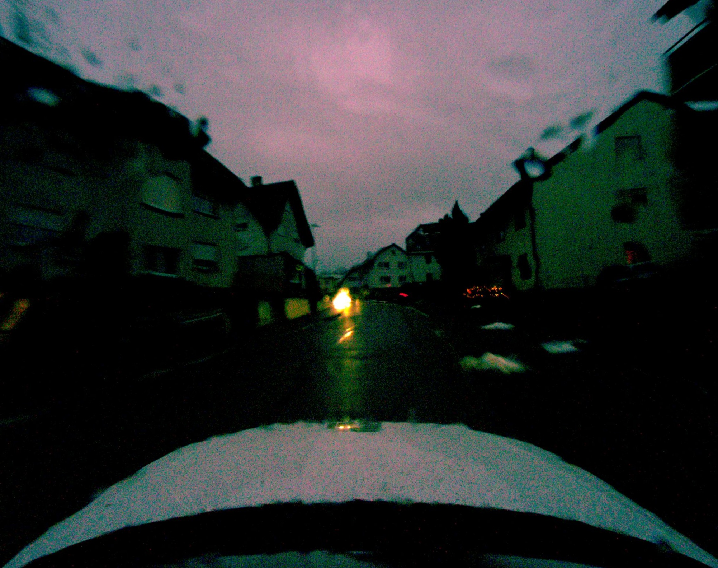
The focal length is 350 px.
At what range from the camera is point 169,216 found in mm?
13839

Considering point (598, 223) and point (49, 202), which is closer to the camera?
point (49, 202)

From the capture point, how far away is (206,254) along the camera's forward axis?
17446 mm

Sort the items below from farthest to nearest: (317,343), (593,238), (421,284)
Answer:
(421,284), (593,238), (317,343)

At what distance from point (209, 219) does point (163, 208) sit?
13.9ft

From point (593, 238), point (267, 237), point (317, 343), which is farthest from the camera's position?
point (267, 237)

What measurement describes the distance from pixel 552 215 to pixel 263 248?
21662 millimetres

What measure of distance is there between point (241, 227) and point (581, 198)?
80.6 feet

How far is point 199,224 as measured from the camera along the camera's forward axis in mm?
17066

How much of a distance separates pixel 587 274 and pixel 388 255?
54.2 metres

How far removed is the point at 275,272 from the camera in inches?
923

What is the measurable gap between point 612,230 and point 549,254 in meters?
3.31

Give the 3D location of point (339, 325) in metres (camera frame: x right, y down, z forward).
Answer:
(-1.04, 2.06, 17.41)

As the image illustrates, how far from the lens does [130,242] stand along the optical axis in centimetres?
1224

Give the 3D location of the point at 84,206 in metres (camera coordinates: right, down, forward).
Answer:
(-9.89, -2.73, 12.30)

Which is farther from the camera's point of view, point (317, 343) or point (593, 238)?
point (593, 238)

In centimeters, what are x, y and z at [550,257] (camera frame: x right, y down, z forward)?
(984, -134, 1828)

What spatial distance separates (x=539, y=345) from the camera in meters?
8.01

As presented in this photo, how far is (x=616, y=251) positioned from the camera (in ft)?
59.5

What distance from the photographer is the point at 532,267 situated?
19242 millimetres

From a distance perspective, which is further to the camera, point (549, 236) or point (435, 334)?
point (549, 236)

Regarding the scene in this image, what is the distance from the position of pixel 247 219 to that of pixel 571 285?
79.5ft

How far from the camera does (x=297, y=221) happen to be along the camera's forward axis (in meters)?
37.1
